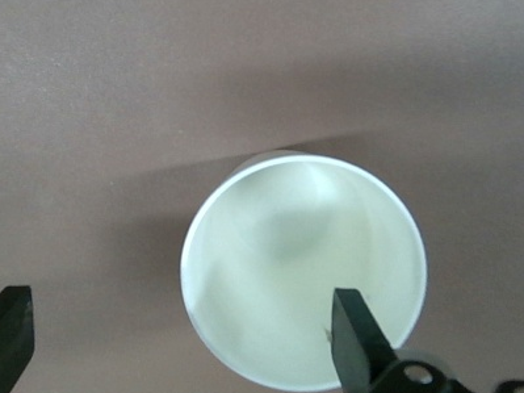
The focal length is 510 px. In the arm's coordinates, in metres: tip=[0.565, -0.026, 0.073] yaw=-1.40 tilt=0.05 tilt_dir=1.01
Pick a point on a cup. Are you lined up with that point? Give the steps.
Cup: pixel (298, 226)
Where the gripper would land: (182, 316)
Offset right in the picture ≈ 0.047 m
Offset up in the picture ≈ 0.009 m
Picture right, in the arm's axes = (cos(yaw), sin(yaw)) = (cos(-1.40), sin(-1.40)) = (0.170, -0.985)
Picture up, in the arm's axes = (-sin(yaw), cos(yaw)) = (0.985, 0.170)
Move = offset right × picture right + offset up × picture up = 0.047 × (0.170, -0.985) + 0.009 × (0.985, 0.170) = (0.017, -0.045) m
Goal = tip + move = (0.565, -0.026) + (0.017, -0.045) = (0.582, -0.071) m
Length of the move = √(0.017² + (-0.045)²) = 0.048 m
Lined up (within 0.02 m)? 0.048 ≥ 0.02, so no
